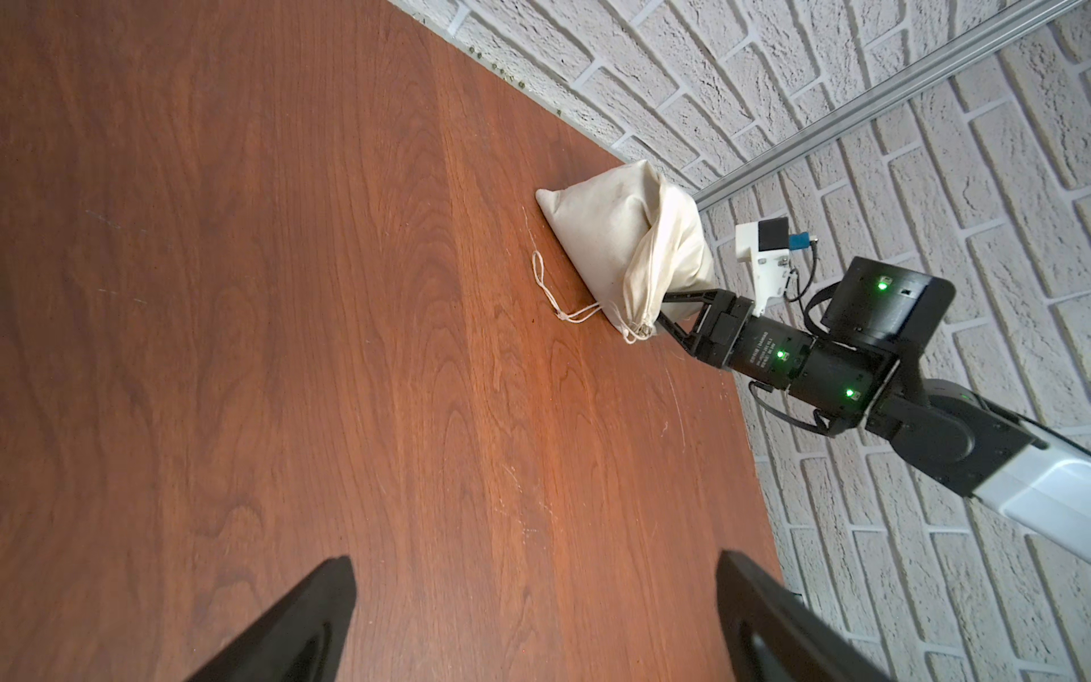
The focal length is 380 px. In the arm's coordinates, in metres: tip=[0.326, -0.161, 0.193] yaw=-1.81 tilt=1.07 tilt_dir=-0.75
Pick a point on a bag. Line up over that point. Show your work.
Bag: pixel (623, 219)
Going straight down, the gripper lands at: (328, 545)
Gap right in the image ≈ 0.200 m
Gap up in the image ≈ 0.279 m
Image right, in the arm's axes = (cos(yaw), sin(yaw)) = (cos(-1.81), sin(-1.81)) = (-0.237, -0.972)
Image up, in the arm's axes = (-sin(yaw), cos(yaw)) = (0.972, -0.237)
Move = gap right × image right + gap up × image up = 0.200 × (-0.237, -0.972) + 0.279 × (0.972, -0.237) = (0.224, -0.261) m
New position = tip + move = (0.326, -0.161) + (0.224, -0.261) = (0.550, -0.422) m
Length of the move = √(0.224² + (-0.261)²) = 0.344 m
Lined up already (within 0.02 m)? 0.344 ≥ 0.02, so no
